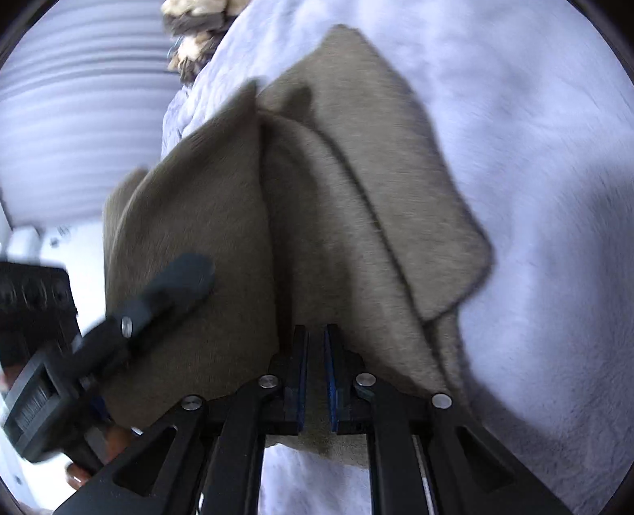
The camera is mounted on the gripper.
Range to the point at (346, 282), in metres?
It's about 0.107 m away.

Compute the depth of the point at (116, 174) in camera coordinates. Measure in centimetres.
Roughly 134.9 cm from the viewpoint.

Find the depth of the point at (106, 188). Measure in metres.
It's roughly 1.390 m from the lens.

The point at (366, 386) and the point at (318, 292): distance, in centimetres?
Close to 5.1 cm.

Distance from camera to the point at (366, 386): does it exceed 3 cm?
Yes

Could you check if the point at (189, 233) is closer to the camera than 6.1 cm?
No

